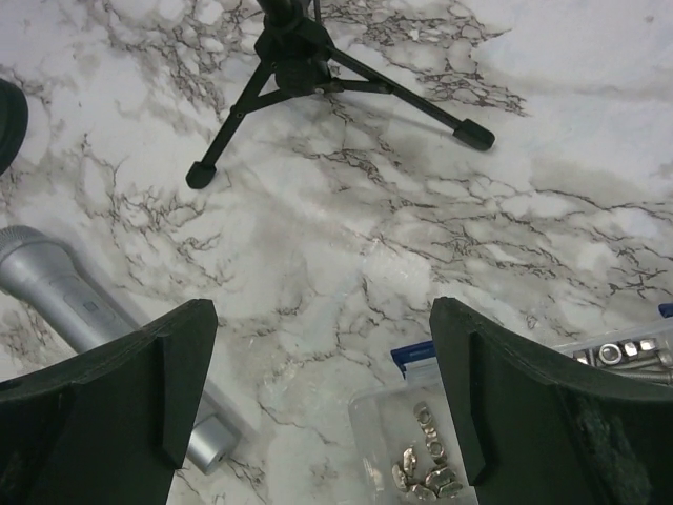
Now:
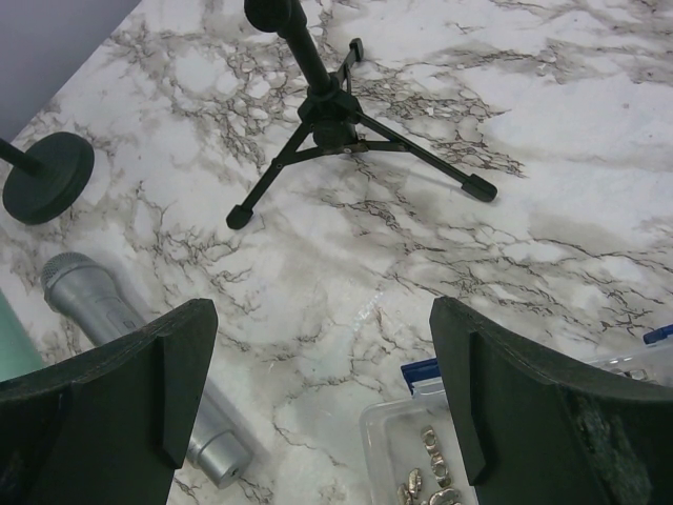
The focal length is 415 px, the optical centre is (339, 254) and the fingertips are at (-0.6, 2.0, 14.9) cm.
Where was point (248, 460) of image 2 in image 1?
[235, 443]
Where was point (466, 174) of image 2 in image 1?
[458, 118]
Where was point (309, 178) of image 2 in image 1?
[277, 124]
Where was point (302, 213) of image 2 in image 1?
[272, 166]
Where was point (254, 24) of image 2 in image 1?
out of view
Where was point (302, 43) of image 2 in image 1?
out of view
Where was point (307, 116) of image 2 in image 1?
[267, 53]
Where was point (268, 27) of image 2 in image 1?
out of view
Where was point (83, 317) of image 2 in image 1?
[38, 300]
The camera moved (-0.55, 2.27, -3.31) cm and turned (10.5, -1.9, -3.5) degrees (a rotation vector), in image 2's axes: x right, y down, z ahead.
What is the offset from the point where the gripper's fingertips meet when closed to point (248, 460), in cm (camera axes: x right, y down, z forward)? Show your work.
In image 1: (235, 443)
Lens distortion: small
Corrected for the turn = (235, 443) rotated by (-10.5, 1.9, 3.5) degrees = (224, 535)
Disparity in y = 535 - 460 = 75 px
Pixels from centre = 535 - 254 = 281 px
Depth = (focal length * move down - pixels from centre * move ahead) / disparity = (415 * 2.27 - 281 * (-3.31)) / 75 = (942.05 - (-930.11)) / 75 = 1872.16 / 75 = 25.0 cm
Right of the camera = (x - centre x) * depth / focal length = (248 - 339) * 25.0 / 415 = -5.5 cm
Down from the camera = (y - centre y) * depth / focal length = (460 - 254) * 25.0 / 415 = 12.4 cm
From the fingertips = (right, down, depth) - fingertips = (-5.5, 12.4, 25.0) - (-0.6, 2.0, 14.9) = (-4.9, 10.4, 10.1) cm
Would the fingertips close on that exact spot? no
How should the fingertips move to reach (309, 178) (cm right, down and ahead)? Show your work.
In image 1: (277, 124)
Lens distortion: small
Corrected for the turn = (277, 124) rotated by (-10.5, 1.9, 3.5) degrees = (299, 201)
Disparity in y = 201 - 178 = 23 px
Pixels from centre = 201 - 254 = -53 px
Depth = (focal length * move down - pixels from centre * move ahead) / disparity = (415 * 2.27 - (-53) * (-3.31)) / 23 = (942.05 - 175.43) / 23 = 766.62 / 23 = 33.3 cm
Right of the camera = (x - centre x) * depth / focal length = (309 - 339) * 33.3 / 415 = -2.4 cm
Down from the camera = (y - centre y) * depth / focal length = (178 - 254) * 33.3 / 415 = -6.1 cm
From the fingertips = (right, down, depth) - fingertips = (-2.4, -6.1, 33.3) - (-0.6, 2.0, 14.9) = (-1.8, -8.1, 18.4) cm
Would the fingertips close on that exact spot? no
